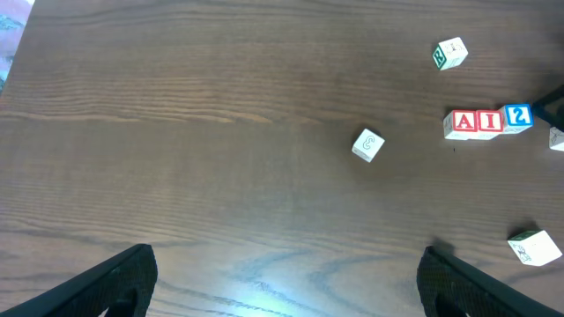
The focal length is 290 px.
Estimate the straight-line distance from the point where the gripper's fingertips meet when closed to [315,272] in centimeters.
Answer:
30.2

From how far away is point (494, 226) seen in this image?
35.7 centimetres

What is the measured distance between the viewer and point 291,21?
0.478m

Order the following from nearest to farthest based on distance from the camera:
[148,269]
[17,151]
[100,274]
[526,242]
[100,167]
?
[100,274] → [148,269] → [526,242] → [100,167] → [17,151]

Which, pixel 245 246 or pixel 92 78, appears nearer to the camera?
pixel 245 246

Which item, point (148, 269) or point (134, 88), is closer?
point (148, 269)

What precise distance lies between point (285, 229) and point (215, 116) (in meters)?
0.205

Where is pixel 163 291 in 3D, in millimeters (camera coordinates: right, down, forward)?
(-165, 182, 390)

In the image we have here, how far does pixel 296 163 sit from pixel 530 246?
0.292 m

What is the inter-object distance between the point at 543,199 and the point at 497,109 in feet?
0.423

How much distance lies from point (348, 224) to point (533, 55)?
1.186 ft

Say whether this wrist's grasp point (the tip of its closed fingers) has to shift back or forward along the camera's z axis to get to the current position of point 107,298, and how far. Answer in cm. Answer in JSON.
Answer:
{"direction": "back", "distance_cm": 2.4}

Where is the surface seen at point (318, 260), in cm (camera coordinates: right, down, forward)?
(4.5, 13.3, 37.5)

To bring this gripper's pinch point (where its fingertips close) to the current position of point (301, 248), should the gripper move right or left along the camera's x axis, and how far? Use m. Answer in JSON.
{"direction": "right", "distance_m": 0.025}

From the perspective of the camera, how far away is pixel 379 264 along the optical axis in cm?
36.4

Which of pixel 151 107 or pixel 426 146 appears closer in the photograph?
pixel 426 146

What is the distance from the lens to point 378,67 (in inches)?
17.14

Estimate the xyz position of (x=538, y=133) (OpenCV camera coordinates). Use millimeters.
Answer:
(342, -34, 380)

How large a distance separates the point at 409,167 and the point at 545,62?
250mm

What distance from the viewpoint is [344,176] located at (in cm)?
39.9

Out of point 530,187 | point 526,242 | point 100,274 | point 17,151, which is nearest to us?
point 100,274

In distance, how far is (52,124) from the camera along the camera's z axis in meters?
0.488

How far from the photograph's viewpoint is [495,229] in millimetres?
357

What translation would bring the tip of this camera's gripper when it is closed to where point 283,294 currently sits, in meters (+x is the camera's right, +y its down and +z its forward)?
(0.000, 0.142, 0.274)

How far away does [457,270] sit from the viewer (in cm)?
7.5

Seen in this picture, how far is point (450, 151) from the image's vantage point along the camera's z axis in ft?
1.275

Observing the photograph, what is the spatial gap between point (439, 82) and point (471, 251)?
0.775 ft
